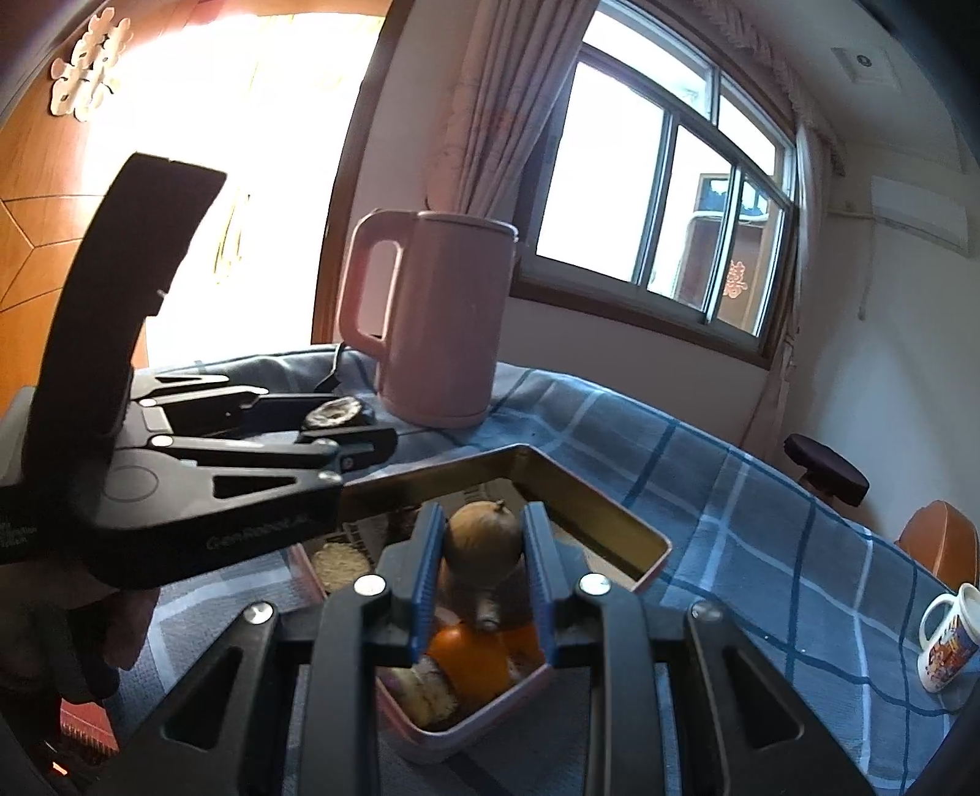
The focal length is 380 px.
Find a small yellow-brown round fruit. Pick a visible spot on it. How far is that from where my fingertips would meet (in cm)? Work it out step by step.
Where the fingertips would meet: at (481, 522), depth ≈ 12.9 cm
Small yellow-brown round fruit: at (484, 540), depth ≈ 10.8 cm
Ahead = object depth - fingertip depth = 10.8 - 12.9 = -2.1 cm
Right of the fingertips ≈ 0.1 cm
Down from the fingertips ≈ 0.0 cm
Total distance = sqrt(ahead^2 + right^2 + down^2) = sqrt((-2.1)^2 + 0.1^2 + 0.0^2) = 2.1 cm
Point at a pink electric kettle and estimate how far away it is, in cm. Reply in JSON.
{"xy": [433, 352], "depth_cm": 38.9}
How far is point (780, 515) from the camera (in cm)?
29.7
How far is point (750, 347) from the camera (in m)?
1.774
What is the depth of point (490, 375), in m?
0.432
